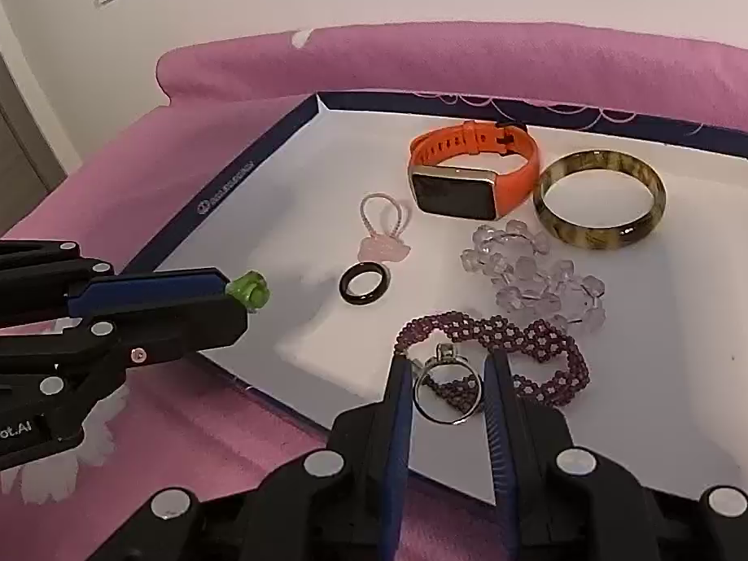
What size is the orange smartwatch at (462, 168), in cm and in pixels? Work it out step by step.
Real size ≈ 6.1 cm
Edges: (409, 165), (539, 174)
Apparent size = √((539 − 409)² + (174 − 165)²) = 130 px
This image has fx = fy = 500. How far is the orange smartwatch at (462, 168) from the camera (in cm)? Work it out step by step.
Depth = focal length × real size / apparent size = 500 × 6.1 / 130 = 23.5 cm
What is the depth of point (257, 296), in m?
0.160
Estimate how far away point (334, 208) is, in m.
0.264
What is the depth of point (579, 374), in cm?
15.9
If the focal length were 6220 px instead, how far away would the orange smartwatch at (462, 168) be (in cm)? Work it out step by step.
Depth = focal length × real size / apparent size = 6220 × 6.1 / 130 = 291.9 cm
